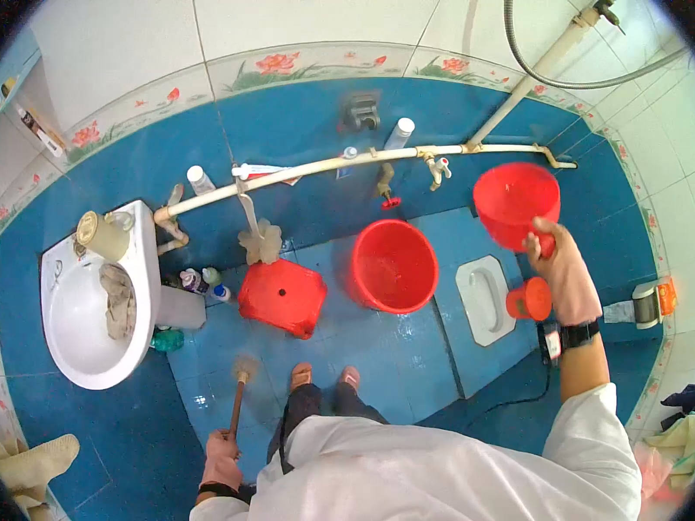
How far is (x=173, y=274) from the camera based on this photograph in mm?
915

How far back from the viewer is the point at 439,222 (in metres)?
1.414

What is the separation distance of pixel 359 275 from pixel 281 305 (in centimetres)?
31.5

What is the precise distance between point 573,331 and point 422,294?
0.724m

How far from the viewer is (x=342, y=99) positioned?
438 millimetres

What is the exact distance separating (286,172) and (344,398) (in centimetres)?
93.6

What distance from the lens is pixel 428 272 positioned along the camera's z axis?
99.4cm

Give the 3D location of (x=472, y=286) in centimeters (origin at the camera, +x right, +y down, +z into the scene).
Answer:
(73.2, 14.6, 142.4)

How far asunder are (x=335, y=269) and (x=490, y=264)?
3.018 ft

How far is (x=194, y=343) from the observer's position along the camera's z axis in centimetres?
104.4

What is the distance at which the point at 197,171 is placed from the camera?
429mm

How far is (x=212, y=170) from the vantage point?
19.26 inches

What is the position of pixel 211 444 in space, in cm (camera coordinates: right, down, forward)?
(-28.3, 37.5, 39.4)

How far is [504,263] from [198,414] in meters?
1.887

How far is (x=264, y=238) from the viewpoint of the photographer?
0.809m

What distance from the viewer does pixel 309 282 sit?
1.030 metres

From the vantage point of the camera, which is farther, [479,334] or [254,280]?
[479,334]

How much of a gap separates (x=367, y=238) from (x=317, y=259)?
0.413 meters

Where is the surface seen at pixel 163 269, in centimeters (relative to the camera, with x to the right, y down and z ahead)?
(-72.4, 2.8, 86.4)
